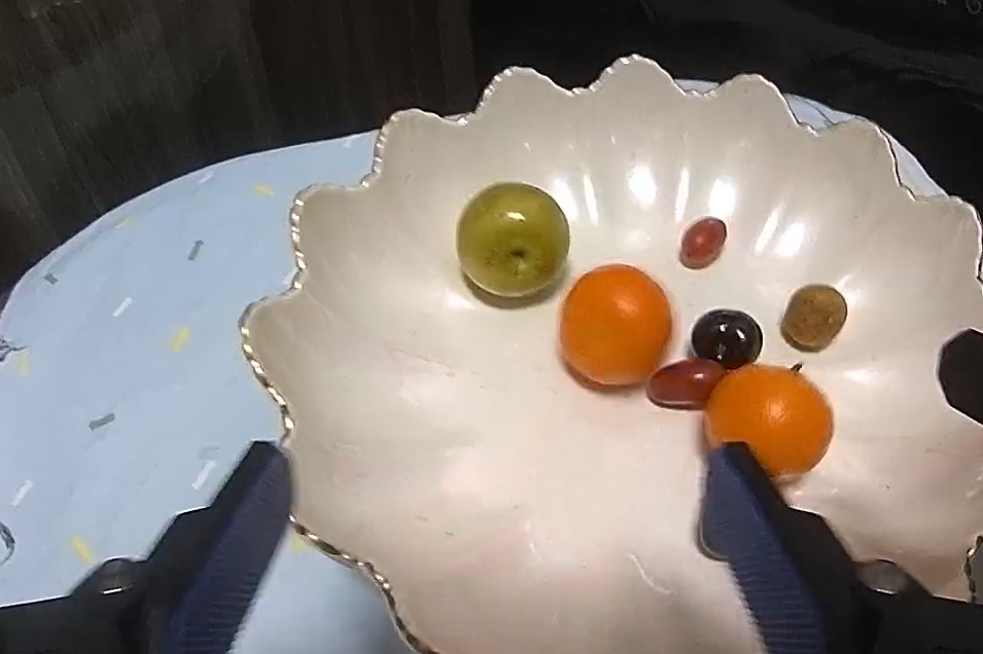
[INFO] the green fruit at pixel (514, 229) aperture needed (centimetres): 4.6
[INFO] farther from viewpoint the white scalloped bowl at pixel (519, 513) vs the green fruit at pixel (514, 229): green fruit
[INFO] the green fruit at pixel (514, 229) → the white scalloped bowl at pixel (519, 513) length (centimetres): 11.0
